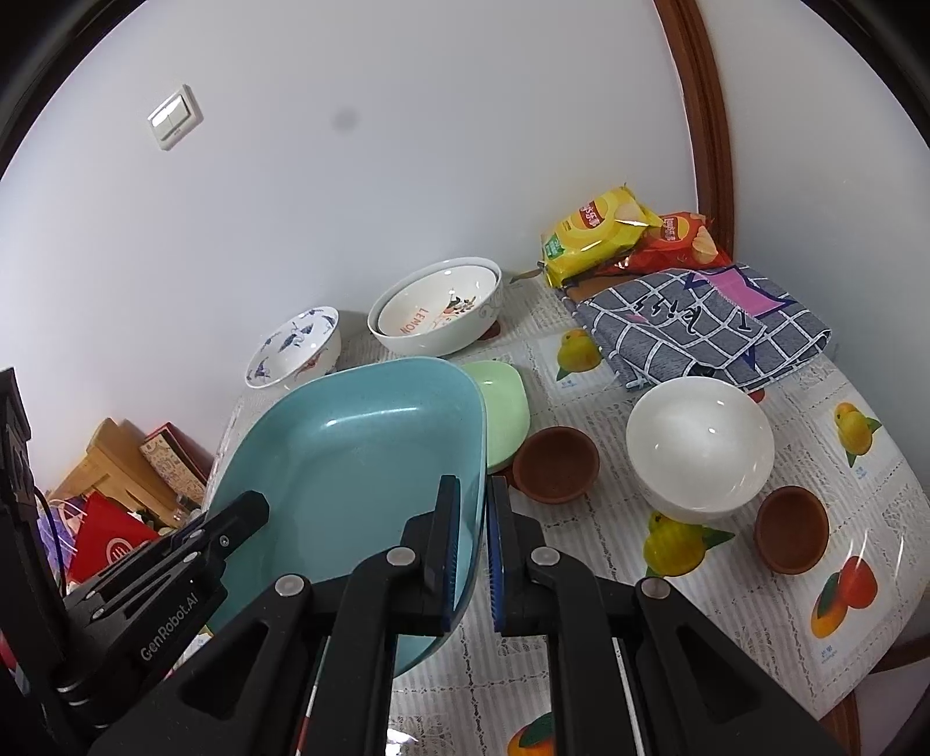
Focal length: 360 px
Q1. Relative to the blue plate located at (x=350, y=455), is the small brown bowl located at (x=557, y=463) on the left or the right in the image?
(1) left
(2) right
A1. 2

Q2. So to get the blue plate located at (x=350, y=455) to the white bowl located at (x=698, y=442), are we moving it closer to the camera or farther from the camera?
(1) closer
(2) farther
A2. 2

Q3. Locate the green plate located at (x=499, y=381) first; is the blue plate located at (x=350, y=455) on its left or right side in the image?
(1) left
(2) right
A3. 1

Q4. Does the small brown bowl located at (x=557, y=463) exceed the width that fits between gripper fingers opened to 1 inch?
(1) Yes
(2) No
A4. 1

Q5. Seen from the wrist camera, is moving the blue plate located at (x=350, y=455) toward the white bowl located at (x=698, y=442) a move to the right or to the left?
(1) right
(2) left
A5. 1

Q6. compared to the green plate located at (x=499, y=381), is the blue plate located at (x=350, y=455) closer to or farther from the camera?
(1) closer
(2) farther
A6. 1

